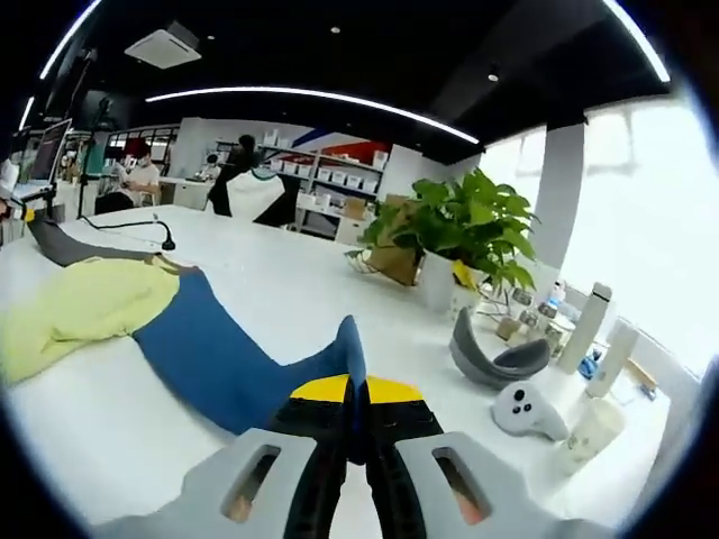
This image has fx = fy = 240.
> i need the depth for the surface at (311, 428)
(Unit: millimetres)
About 62 mm.
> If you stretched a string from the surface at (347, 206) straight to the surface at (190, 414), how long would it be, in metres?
About 2.969 m.
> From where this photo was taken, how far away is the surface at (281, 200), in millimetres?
About 1048 mm.
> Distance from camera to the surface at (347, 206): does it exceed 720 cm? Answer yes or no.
No.
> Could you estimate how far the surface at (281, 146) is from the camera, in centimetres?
About 469.6 cm.
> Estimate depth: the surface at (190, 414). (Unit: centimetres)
About 13.3 cm.
